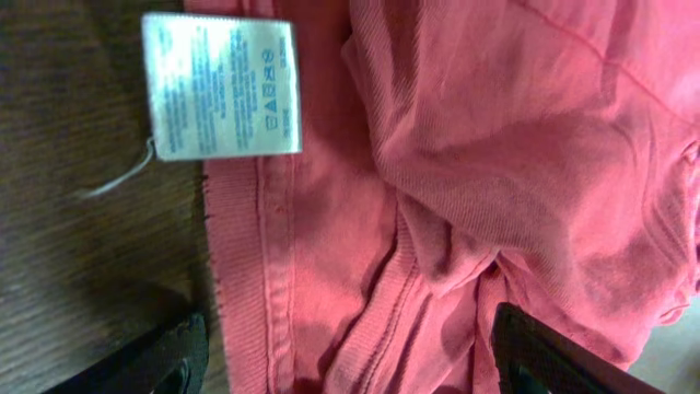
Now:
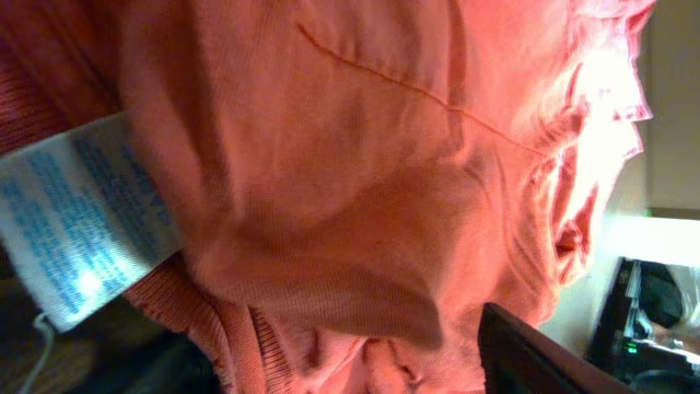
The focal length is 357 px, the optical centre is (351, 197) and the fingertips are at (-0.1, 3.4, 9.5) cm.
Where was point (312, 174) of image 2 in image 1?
[468, 100]
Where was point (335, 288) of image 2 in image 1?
[483, 192]
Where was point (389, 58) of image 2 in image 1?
[557, 1]
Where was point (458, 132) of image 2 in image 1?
[611, 87]
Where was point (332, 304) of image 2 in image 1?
[480, 206]
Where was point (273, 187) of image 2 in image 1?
[439, 102]
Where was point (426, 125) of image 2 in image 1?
[579, 74]
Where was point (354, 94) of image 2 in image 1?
[518, 33]
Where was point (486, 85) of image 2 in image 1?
[650, 44]
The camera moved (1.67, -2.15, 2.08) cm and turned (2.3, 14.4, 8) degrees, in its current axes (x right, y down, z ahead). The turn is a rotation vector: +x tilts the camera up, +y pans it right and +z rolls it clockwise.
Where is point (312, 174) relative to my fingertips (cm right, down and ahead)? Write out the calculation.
Match in image 1: (468, 100)
Lens distortion: small
Without the rotation = (468, 100) rotated by (-2.3, -14.4, -8) degrees = (361, 111)
Disparity in y = 111 - 174 = -63 px
Pixels from centre = 111 - 197 = -86 px
Depth = (focal length · move down - pixels from centre · move ahead) / disparity = (357 · (-2.15) - (-86) · 2.08) / (-63) = (-767.55 - (-178.88)) / (-63) = -588.67 / (-63) = 9.3 cm
Right of the camera = (x - centre x) · depth / focal length = (312 - 351) · 9.3 / 357 = -1.0 cm
Down from the camera = (y - centre y) · depth / focal length = (174 - 197) · 9.3 / 357 = -0.6 cm
From the fingertips = (right, down, depth) - fingertips = (-1.0, -0.6, 9.3) - (-0.1, 3.4, 9.5) = (-0.9, -4.0, -0.2) cm
Between the fingers? no
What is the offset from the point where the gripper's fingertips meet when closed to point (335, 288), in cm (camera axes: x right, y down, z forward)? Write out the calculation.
Match in image 1: (483, 192)
Lens distortion: small
Without the rotation = (483, 192) rotated by (-2.3, -14.4, -8) degrees = (387, 195)
Disparity in y = 195 - 288 = -93 px
Pixels from centre = 195 - 197 = -2 px
Depth = (focal length · move down - pixels from centre · move ahead) / disparity = (357 · (-2.15) - (-2) · 2.08) / (-93) = (-767.55 - (-4.16)) / (-93) = -763.39 / (-93) = 8.2 cm
Right of the camera = (x - centre x) · depth / focal length = (335 - 351) · 8.2 / 357 = -0.4 cm
Down from the camera = (y - centre y) · depth / focal length = (288 - 197) · 8.2 / 357 = 2.1 cm
From the fingertips = (right, down, depth) - fingertips = (-0.4, 2.1, 8.2) - (-0.1, 3.4, 9.5) = (-0.3, -1.3, -1.3) cm
Between the fingers? maybe
